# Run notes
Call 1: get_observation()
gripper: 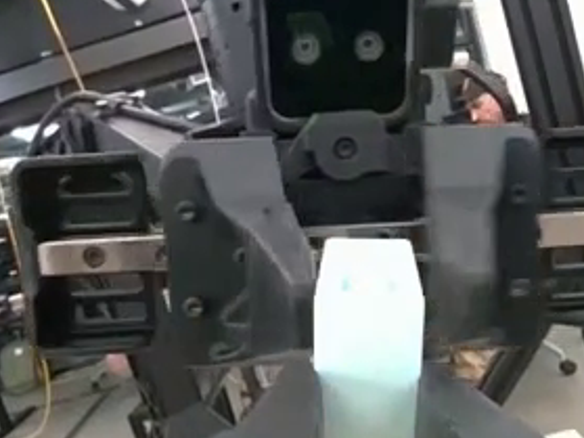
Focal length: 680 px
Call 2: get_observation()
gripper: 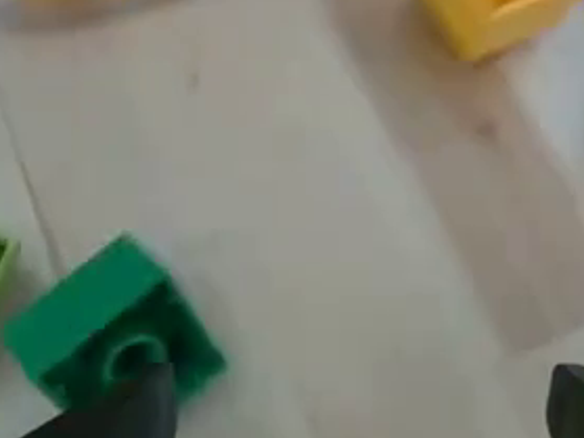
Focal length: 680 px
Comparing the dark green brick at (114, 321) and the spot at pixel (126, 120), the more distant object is the spot at pixel (126, 120).
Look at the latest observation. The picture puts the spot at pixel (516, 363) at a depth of 16 centimeters.
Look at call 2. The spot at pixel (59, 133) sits 18 centimeters from the camera.
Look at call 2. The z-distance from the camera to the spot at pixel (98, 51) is 19 centimeters.
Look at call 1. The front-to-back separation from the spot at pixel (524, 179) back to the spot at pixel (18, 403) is 440 centimeters.
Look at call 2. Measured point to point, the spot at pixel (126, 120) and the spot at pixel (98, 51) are 2 centimeters apart.
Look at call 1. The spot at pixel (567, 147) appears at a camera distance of 19 centimeters.
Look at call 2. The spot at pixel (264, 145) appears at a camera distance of 18 centimeters.
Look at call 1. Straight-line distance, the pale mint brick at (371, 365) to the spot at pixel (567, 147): 12 centimeters.
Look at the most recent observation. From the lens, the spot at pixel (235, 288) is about 16 centimeters away.
